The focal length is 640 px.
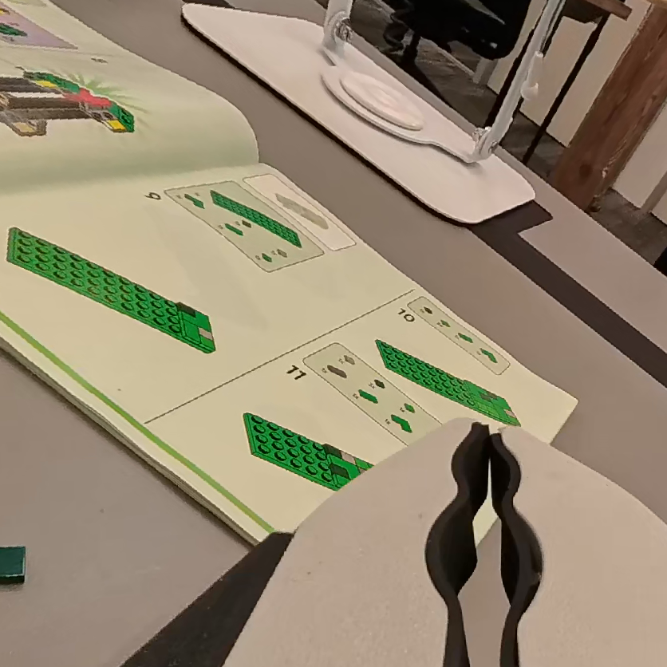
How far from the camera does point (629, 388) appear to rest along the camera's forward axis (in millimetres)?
336

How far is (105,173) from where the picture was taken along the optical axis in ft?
0.965

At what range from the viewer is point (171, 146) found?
1.051 feet

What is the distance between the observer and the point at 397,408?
0.808 ft

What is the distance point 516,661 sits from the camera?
2.59 inches

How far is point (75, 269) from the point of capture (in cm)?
24.4

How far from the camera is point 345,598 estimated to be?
0.262 ft

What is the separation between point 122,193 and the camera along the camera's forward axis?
0.290 m

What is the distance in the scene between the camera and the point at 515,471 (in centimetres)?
10.3

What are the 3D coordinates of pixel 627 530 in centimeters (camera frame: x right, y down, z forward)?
(4.3, 2.9, 8.4)

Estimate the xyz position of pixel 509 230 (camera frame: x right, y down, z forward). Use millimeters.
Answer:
(123, -66, 444)
